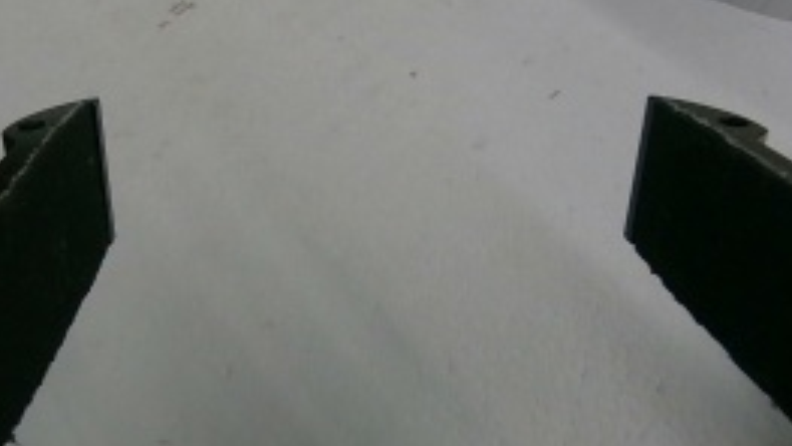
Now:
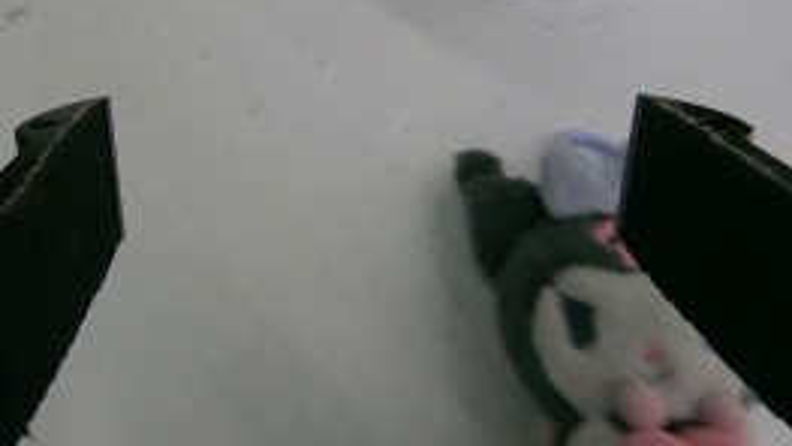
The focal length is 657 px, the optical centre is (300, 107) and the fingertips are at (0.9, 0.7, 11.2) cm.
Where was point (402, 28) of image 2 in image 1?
[652, 55]
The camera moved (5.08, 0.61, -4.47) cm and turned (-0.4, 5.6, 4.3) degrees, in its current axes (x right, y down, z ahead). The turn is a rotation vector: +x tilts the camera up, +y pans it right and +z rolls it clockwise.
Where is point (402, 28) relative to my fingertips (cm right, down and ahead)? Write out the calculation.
Same point in image 1: (652, 55)
Lens distortion: small
Without the rotation = (652, 55) rotated by (0.4, -5.6, -4.3) degrees = (569, 30)
Shift in x = 569 − 402 = 167 px
Pixels from centre = 569 − 300 = 269 px
Depth = (focal length × move right − pixels from centre × move ahead) / shift = (657 × 5.08 − 269 × (-4.47)) / 167 = (3337.56 − (-1202.43)) / 167 = 4539.99 / 167 = 27.2 cm
Right of the camera = (x − centre x) × depth / focal length = (402 − 300) × 27.2 / 657 = 4.2 cm
Down from the camera = (y − centre y) × depth / focal length = (28 − 107) × 27.2 / 657 = -3.3 cm
From the fingertips = (right, down, depth) − fingertips = (4.2, -3.3, 27.2) − (0.9, 0.7, 11.2) = (3.3, -4.0, 16.0) cm
Between the fingers? no
